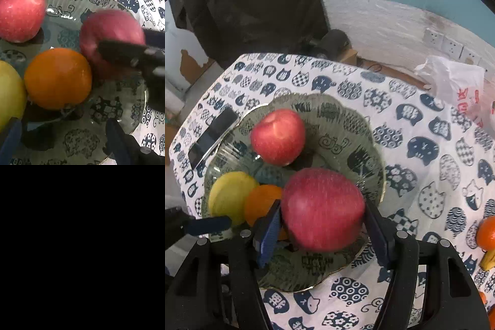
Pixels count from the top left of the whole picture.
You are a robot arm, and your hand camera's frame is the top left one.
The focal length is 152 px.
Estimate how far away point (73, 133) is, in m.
0.171
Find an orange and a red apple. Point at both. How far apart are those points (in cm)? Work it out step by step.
Orange: pixel (57, 78), depth ≈ 12.3 cm
Red apple: pixel (15, 12), depth ≈ 13.6 cm
Gap in the image plane ≈ 7.9 cm
Depth gap = 13.6 - 12.3 = 1.3 cm
Distance = sqrt(gap in the image plane^2 + depth gap^2) = sqrt(7.9^2 + 1.3^2) = 8.0 cm
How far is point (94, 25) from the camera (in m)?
0.122
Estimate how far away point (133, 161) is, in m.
0.063
